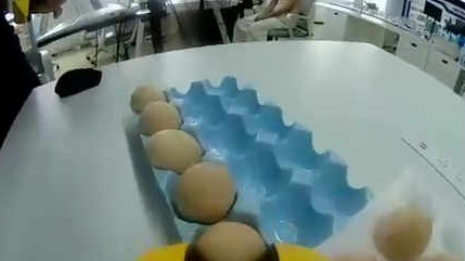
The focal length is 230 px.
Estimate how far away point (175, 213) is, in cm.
14.1
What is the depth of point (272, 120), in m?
0.232
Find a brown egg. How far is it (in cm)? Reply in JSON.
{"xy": [231, 249], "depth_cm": 10.5}
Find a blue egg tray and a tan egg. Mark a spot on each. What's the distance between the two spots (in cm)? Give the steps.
Blue egg tray: at (294, 190), depth ≈ 15.7 cm
Tan egg: at (204, 191), depth ≈ 13.4 cm
Difference in the image plane ≈ 6.2 cm
Depth difference = 15.7 - 13.4 = 2.3 cm
Straight-line distance = sqrt(difference in the image plane^2 + depth difference^2) = sqrt(6.2^2 + 2.3^2) = 6.6 cm
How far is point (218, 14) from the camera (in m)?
1.791
